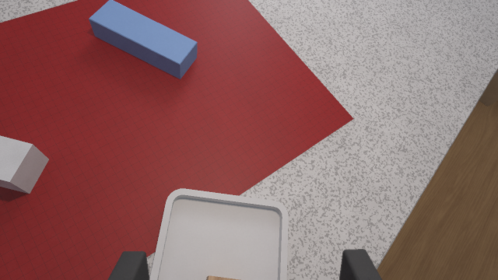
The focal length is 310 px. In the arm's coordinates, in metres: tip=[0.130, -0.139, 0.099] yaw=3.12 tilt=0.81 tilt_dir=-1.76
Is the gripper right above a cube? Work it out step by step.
Cube: pixel (20, 165)
Spot straight below the gripper: (214, 279)
Error right in the image: about -0.182 m
Error up in the image: about 0.097 m
Image right, in the arm's axes = (cos(yaw), sin(yaw)) = (cos(3.12), sin(3.12)) = (-1.000, 0.022)
Image up, in the arm's axes = (-sin(yaw), cos(yaw)) = (-0.022, -1.000)
Move = error right * image right + error up * image up = -0.182 * (-1.000, 0.022) + 0.097 * (-0.022, -1.000) = (0.180, -0.101) m
New position = tip + move = (0.130, -0.139) + (0.180, -0.101) = (0.310, -0.240) m
Distance to move = sqrt(0.180^2 + (-0.101)^2) = 0.206 m
Lined up (within 0.02 m)? 0.206 >= 0.02, so no
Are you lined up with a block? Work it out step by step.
Block: pixel (144, 38)
Spot straight below the gripper: (214, 279)
Error right in the image: about -0.095 m
Error up in the image: about 0.272 m
Image right, in the arm's axes = (cos(yaw), sin(yaw)) = (cos(3.12), sin(3.12)) = (-1.000, 0.022)
Image up, in the arm's axes = (-sin(yaw), cos(yaw)) = (-0.022, -1.000)
Move = error right * image right + error up * image up = -0.095 * (-1.000, 0.022) + 0.272 * (-0.022, -1.000) = (0.089, -0.274) m
New position = tip + move = (0.130, -0.139) + (0.089, -0.274) = (0.219, -0.413) m
Distance to move = sqrt(0.089^2 + (-0.274)^2) = 0.288 m
Lined up (within 0.02 m)? 0.288 >= 0.02, so no
